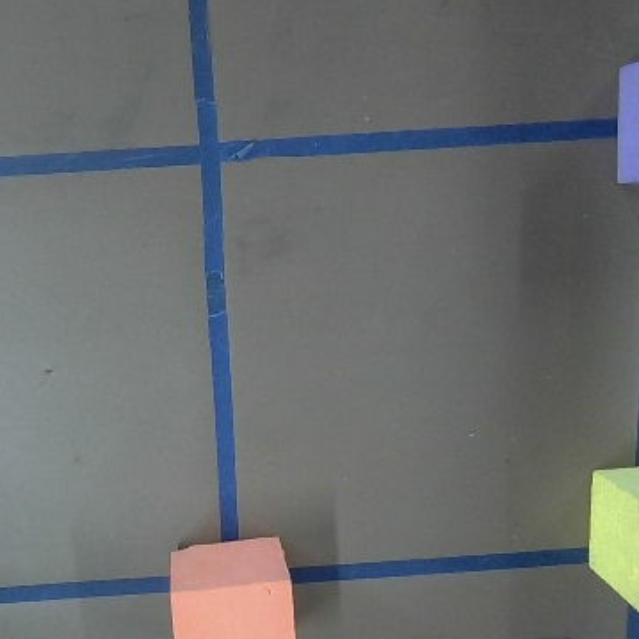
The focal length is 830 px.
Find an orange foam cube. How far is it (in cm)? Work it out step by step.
Pixel: (232, 590)
Edge pixels: (174, 623), (293, 611)
Size in the image = sqrt((293 - 174)**2 + (623 - 611)**2) = 120 px
Physical size ~ 5.9 cm
Depth = focal length * physical size / size in the image = 830 * 5.9 / 120 = 40.8 cm
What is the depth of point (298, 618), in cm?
47.8
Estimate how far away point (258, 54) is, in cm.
41.6
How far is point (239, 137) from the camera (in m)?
0.424
